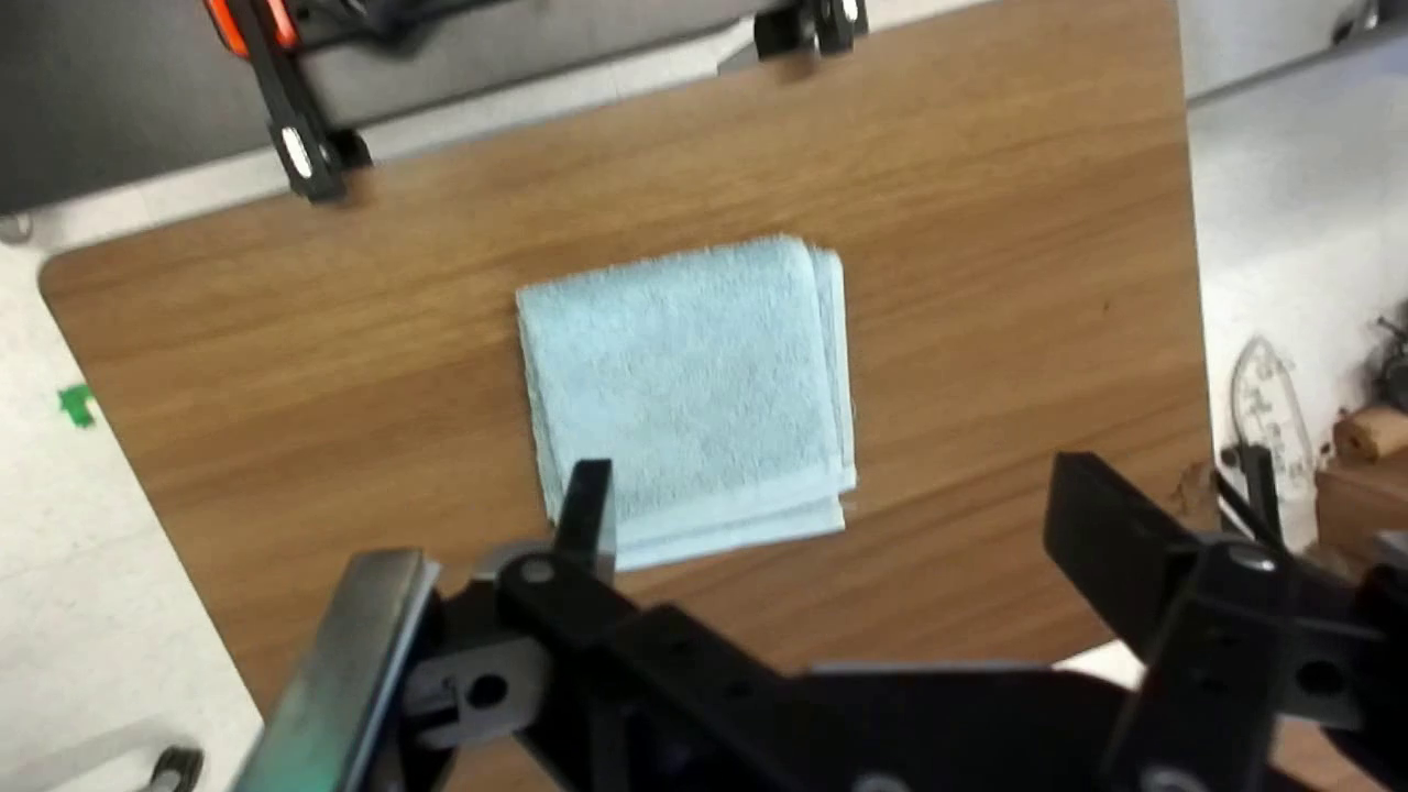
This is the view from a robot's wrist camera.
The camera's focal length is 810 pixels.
By my estimate, the table near (1013, 274) is 49 cm from the camera.
The towel near (694, 386) is roughly 19 cm across.
From the viewpoint of this photo, the towel near (694, 386) is 46 cm away.
